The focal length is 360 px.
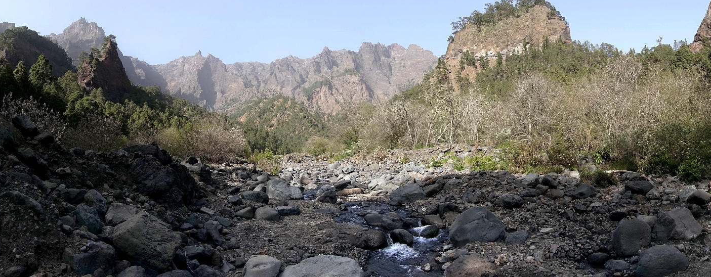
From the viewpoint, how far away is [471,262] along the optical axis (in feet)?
18.1

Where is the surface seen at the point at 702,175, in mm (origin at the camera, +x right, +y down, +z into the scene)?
(7818, 837, 7969)

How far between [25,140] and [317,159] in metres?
22.3

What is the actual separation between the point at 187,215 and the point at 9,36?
93054mm

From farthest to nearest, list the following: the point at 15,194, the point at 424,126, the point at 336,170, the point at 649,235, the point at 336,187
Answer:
the point at 424,126, the point at 336,170, the point at 336,187, the point at 649,235, the point at 15,194

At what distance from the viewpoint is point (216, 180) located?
38.0 feet

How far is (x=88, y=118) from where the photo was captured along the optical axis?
14876 mm

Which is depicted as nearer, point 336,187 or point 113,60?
point 336,187

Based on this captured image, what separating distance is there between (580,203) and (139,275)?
8161 millimetres

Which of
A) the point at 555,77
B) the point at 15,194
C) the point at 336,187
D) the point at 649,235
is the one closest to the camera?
the point at 15,194

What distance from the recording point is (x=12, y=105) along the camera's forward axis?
35.5 ft

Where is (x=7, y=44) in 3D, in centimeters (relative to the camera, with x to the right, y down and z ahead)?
(-6157, -1666, 6601)

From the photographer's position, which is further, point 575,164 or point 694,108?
point 694,108

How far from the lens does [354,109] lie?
3126 cm

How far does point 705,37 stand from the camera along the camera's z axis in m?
44.8

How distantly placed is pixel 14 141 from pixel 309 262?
5.01 metres

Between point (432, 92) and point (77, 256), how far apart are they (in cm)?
2142

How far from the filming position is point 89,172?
21.9 feet

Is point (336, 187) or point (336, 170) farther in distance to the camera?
point (336, 170)

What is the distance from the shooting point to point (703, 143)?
8.48 meters

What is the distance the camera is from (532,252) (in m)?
6.00

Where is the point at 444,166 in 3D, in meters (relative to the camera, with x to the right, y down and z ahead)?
(3.59, 1.13, 14.56)

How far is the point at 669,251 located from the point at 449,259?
309 cm
